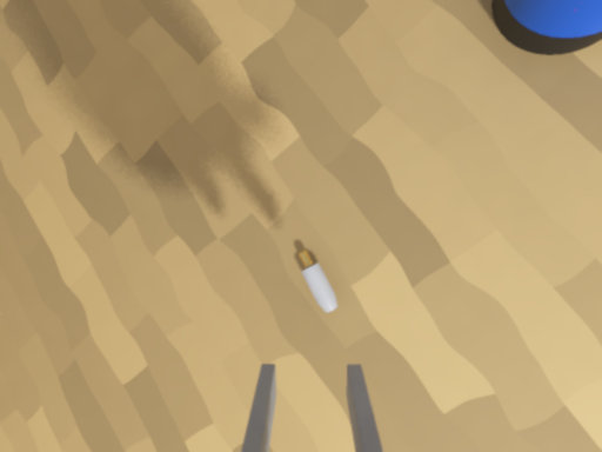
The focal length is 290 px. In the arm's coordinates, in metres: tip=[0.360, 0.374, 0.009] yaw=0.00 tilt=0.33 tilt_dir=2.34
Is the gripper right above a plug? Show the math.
Plug: pixel (319, 284)
Spot straight below the gripper: (339, 317)
Offset right in the picture ≈ -0.010 m
Offset up in the picture ≈ 0.023 m
Picture right, in the arm's axes = (cos(yaw), sin(yaw)) = (cos(0.00), sin(0.00)) = (1.000, 0.000)
Picture up, in the arm's axes = (-sin(yaw), cos(yaw)) = (0.000, 1.000)
Move = offset right · picture right + offset up · picture up = -0.010 · (1.000, 0.000) + 0.023 · (0.000, 1.000) = (-0.010, 0.023) m
Goal = tip + move = (0.360, 0.374) + (-0.010, 0.023) = (0.350, 0.397) m
Distance to move = √((-0.010)² + 0.023²) = 0.025 m
Lined up (within 0.02 m)? 0.025 ≥ 0.02, so no
